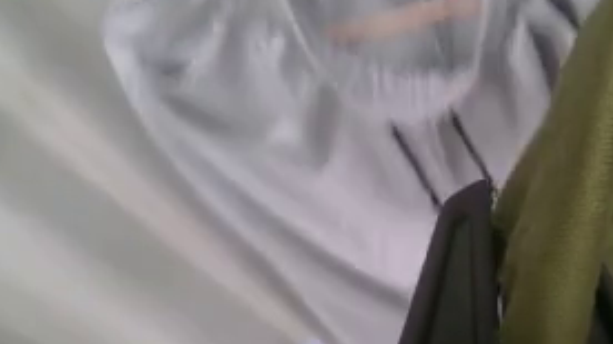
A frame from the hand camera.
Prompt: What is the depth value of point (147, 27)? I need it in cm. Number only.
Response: 54

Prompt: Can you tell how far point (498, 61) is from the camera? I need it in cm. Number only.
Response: 44

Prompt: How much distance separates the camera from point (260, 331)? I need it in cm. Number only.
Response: 141

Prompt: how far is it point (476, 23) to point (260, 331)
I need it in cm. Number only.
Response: 106

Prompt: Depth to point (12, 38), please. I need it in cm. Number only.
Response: 99

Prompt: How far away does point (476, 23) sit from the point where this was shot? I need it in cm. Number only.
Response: 44

